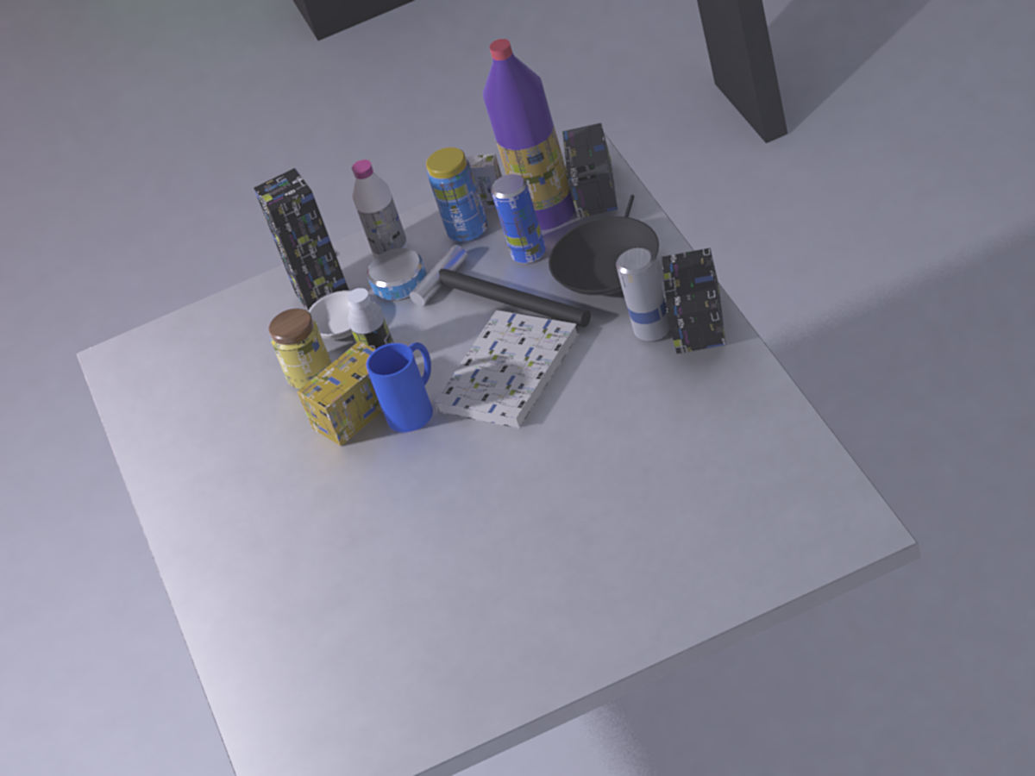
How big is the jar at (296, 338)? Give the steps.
Physical span ≈ 10.4 cm
Endpoints: (285, 310), (312, 378)
Apparent span = sqrt((312 - 285)^2 + (378 - 310)^2) = 73 px
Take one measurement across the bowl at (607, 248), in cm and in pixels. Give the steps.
Physical span ≈ 14.8 cm
Endpoints: (566, 287), (638, 220)
Apparent span = sqrt((638 - 566)^2 + (287 - 220)^2) = 98 px
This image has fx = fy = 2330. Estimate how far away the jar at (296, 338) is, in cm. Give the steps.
Depth = focal length * physical span / apparent span = 2330 * 10.4 / 73 = 331.9 cm
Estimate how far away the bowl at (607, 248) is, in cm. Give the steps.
Depth = focal length * physical span / apparent span = 2330 * 14.8 / 98 = 351.9 cm
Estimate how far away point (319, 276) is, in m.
3.421
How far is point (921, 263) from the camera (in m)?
4.428
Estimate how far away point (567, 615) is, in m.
2.920
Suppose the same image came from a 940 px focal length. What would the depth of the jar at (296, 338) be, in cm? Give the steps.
Depth = focal length * physical span / apparent span = 940 * 10.4 / 73 = 133.9 cm
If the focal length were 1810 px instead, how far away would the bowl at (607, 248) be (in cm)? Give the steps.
Depth = focal length * physical span / apparent span = 1810 * 14.8 / 98 = 273.3 cm
